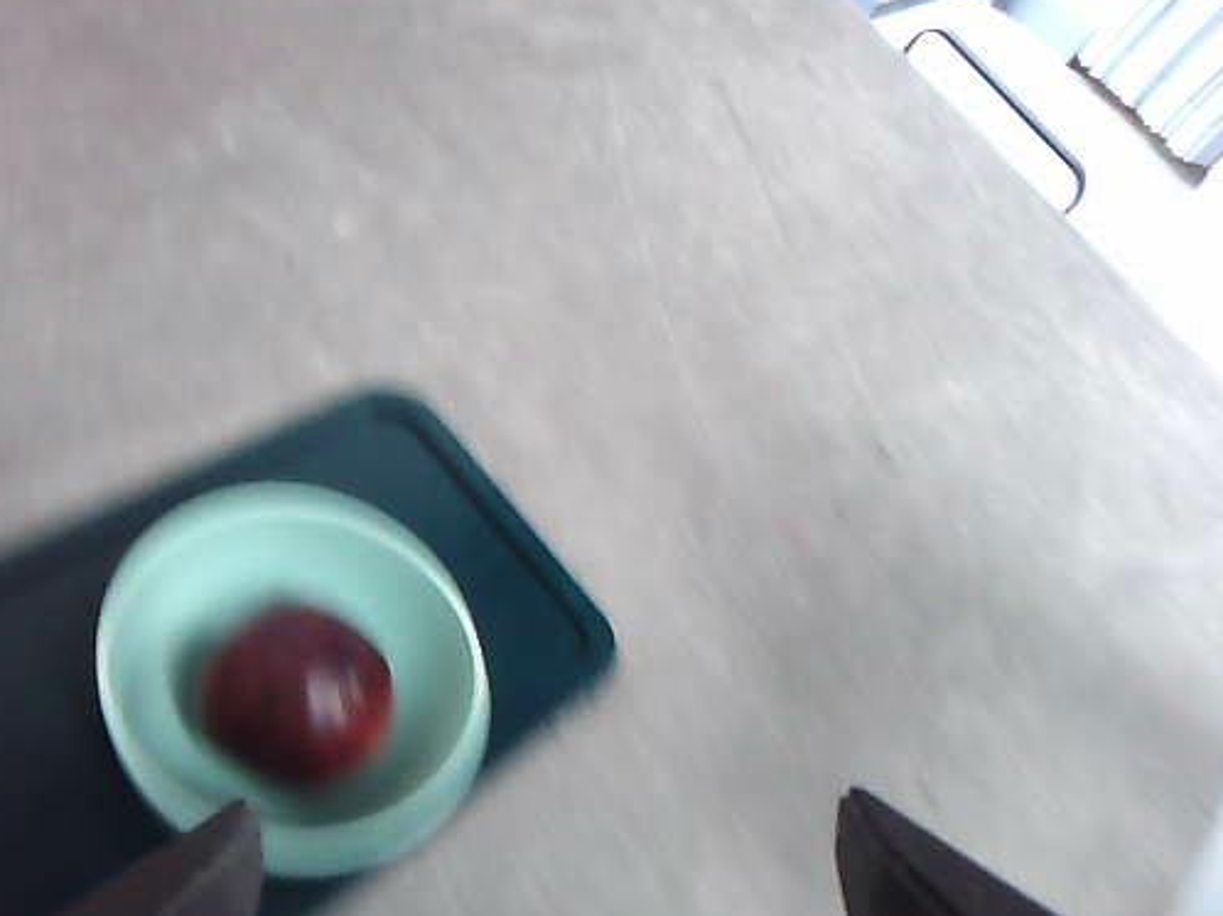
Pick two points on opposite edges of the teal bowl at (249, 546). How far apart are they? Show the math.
Physical size ≈ 12.9 cm
Edges: (108, 586), (477, 766)
Apparent size = √((477 - 108)² + (766 - 586)²) = 411 px
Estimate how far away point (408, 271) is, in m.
0.545
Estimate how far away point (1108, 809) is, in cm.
55.4
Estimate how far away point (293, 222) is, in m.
0.530
